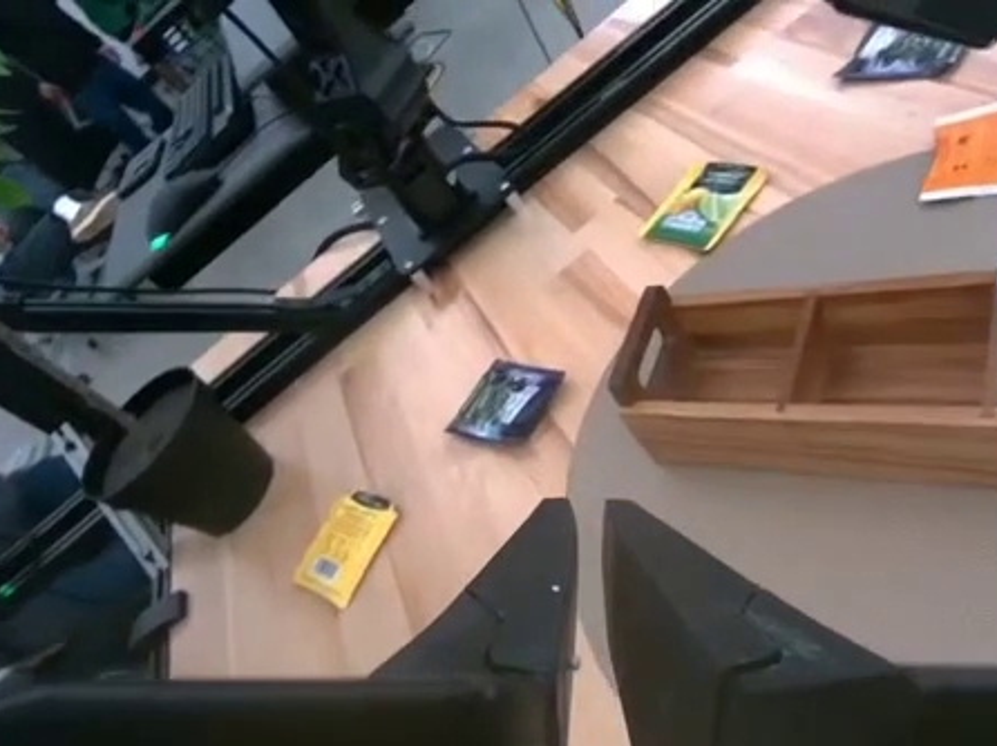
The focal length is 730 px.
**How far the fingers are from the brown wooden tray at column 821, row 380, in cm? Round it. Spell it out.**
twenty-seven centimetres

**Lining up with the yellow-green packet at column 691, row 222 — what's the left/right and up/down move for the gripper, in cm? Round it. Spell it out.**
right ten centimetres, up zero centimetres

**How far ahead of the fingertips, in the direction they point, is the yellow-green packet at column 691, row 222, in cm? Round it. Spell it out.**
forty-one centimetres

